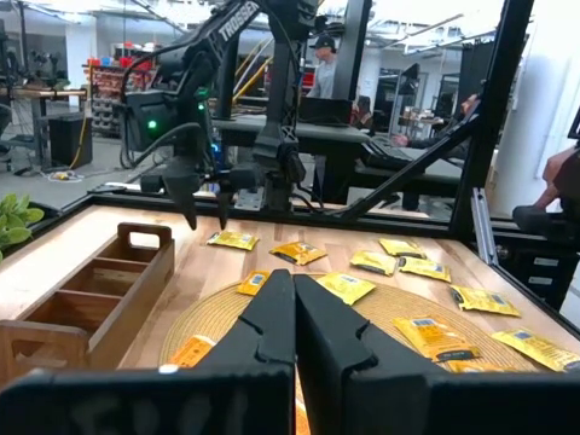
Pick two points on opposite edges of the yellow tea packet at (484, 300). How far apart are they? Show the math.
Physical span ≈ 8.0 cm
Edge pixels: (453, 296), (512, 305)
Apparent span = √((512 - 453)² + (305 - 296)²) = 60 px
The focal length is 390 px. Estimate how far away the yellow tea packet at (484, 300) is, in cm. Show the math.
Depth = focal length · physical span / apparent span = 390 · 8.0 / 60 = 52.0 cm
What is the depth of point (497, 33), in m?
0.65
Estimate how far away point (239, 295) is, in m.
0.52
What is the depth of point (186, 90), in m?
0.52
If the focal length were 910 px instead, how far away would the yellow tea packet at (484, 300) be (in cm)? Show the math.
Depth = focal length · physical span / apparent span = 910 · 8.0 / 60 = 121.3 cm
